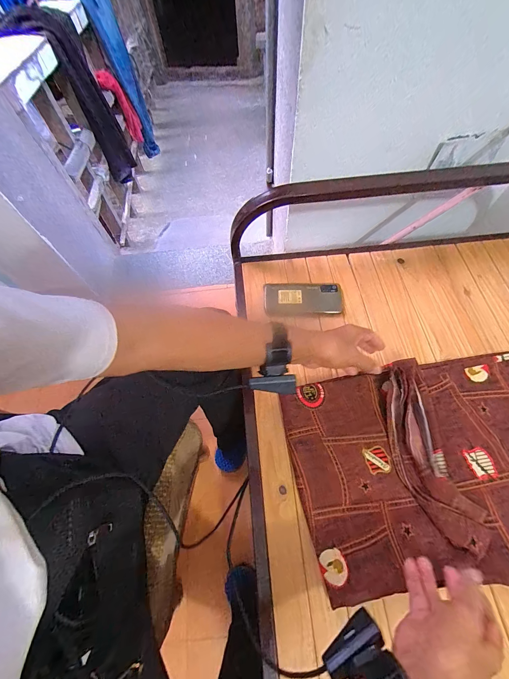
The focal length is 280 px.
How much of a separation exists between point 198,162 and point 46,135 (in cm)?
100.2

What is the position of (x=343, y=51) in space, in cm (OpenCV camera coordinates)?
(16.9, -54.9, 52.5)

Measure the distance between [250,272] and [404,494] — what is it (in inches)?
19.86

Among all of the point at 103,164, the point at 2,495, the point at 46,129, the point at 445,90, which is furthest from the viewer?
the point at 103,164

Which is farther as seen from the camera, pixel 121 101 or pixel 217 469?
pixel 121 101

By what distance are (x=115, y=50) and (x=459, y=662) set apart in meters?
1.725

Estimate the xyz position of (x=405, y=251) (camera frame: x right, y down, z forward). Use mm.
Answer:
(353, -207, 644)

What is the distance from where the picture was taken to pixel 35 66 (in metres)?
0.728

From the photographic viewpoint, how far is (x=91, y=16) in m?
0.903

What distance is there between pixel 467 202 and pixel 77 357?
1081 mm

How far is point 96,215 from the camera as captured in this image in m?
1.027

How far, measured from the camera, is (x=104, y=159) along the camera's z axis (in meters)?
1.088

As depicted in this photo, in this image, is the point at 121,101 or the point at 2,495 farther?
the point at 121,101

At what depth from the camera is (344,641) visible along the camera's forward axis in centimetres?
29.5

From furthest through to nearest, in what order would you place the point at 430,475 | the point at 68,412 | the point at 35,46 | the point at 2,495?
the point at 35,46 → the point at 68,412 → the point at 430,475 → the point at 2,495

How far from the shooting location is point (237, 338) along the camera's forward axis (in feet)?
1.191

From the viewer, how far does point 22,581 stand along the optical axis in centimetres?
25.2

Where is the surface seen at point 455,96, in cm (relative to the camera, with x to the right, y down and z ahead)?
(46.3, -56.1, 63.5)

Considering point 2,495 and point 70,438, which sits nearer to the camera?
point 2,495

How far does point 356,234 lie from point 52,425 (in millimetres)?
938

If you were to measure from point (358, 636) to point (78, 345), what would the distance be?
1.367 feet

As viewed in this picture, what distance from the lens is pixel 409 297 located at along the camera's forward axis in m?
0.581

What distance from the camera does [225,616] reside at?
0.657 m
